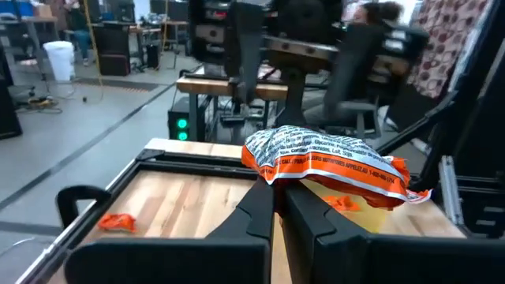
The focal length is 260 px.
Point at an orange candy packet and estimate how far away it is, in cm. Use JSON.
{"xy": [289, 152], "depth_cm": 10.0}
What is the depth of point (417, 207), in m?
0.590
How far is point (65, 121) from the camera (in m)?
3.027
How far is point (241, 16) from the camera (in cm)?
18.0
